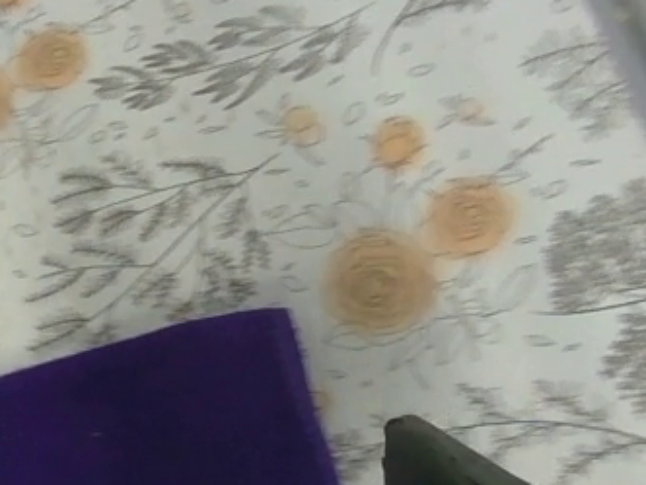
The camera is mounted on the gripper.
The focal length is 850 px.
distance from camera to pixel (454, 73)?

Pixel (454, 73) sits about 34.1cm away.

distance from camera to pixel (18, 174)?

Pixel (18, 174) sits about 32.6cm away.

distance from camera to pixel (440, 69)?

Pixel (440, 69) sits about 34.1cm away.

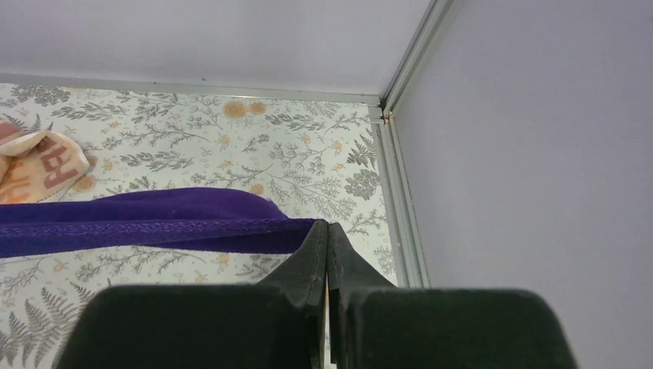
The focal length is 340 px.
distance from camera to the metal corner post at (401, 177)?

The metal corner post at (401, 177) sits about 61.4cm away.

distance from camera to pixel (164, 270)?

Pixel (164, 270) sits about 45.2cm away.

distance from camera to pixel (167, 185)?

Pixel (167, 185) sits about 50.6cm away.

